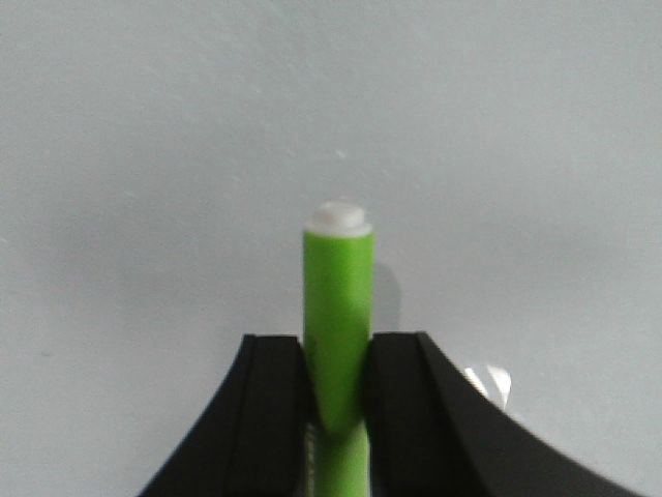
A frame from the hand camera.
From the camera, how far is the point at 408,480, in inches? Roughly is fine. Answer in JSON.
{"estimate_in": 3}
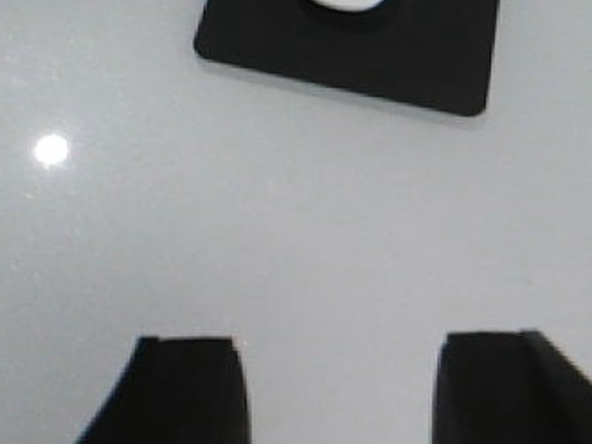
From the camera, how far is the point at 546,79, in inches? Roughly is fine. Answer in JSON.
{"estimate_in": 19}
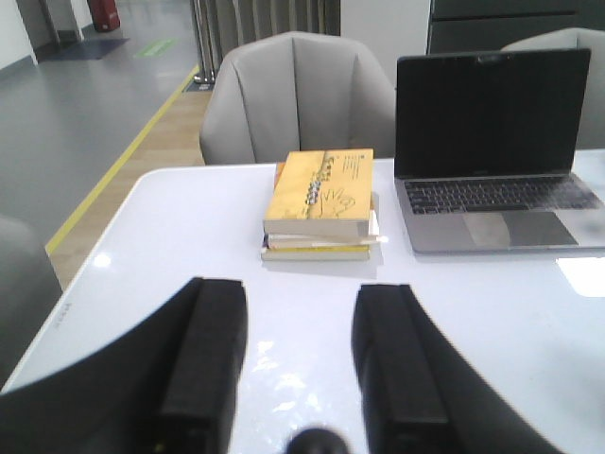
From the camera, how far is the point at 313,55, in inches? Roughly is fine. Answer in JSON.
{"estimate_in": 44}
